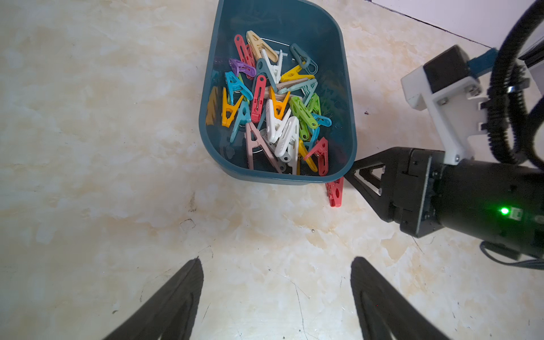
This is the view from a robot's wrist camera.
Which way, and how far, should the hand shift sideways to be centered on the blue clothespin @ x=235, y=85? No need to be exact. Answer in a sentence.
Laterally, the blue clothespin @ x=235, y=85 lies away from the gripper tips by 5 centimetres left.
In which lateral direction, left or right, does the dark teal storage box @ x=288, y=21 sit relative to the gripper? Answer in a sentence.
Measured against the claw, the dark teal storage box @ x=288, y=21 lies right.
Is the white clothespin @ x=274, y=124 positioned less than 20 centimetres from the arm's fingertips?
yep
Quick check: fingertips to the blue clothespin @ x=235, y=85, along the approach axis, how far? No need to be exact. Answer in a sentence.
The axial distance from the jaws to the blue clothespin @ x=235, y=85 is 19 centimetres.
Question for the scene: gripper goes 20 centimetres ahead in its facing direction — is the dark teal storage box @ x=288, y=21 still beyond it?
yep
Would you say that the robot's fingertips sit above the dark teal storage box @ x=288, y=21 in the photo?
Nope.
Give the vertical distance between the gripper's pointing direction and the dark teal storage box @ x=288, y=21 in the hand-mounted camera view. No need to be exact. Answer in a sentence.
Aligning the fingers with the dark teal storage box @ x=288, y=21, as seen in the wrist camera, takes a vertical move of 14 centimetres up.
